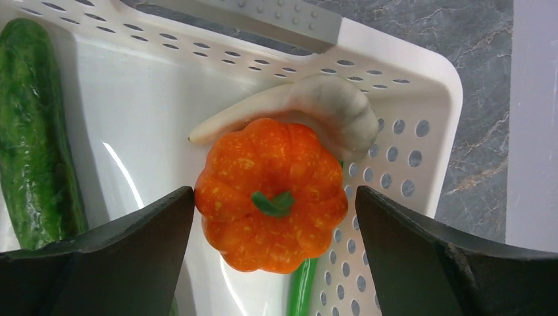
Looking at the picture, what's the actual width of the pumpkin @ (272, 204), in inches?

3.0 in

Work out which of the pumpkin @ (272, 204) and the white basket is closer to the camera.

The pumpkin

Looking at this photo, what's the depth of the cucumber @ (39, 185), in inches?

5.1 in

